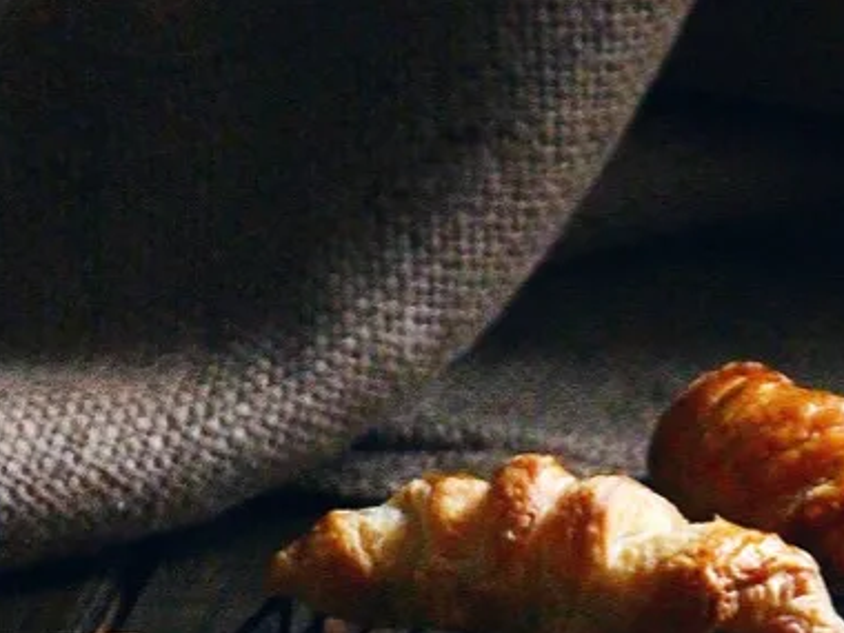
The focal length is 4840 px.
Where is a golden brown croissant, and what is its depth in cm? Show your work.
Pixel: (565, 569)
Edge pixels: (280, 551), (831, 605)
Apparent size = sqrt((831 - 280)^2 + (605 - 551)^2) = 554 px
Real size ≈ 10.9 cm
Depth = focal length * real size / apparent size = 4840 * 10.9 / 554 = 95.2 cm
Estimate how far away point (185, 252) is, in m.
1.11
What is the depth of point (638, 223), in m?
1.21
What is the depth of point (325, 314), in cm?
108.3
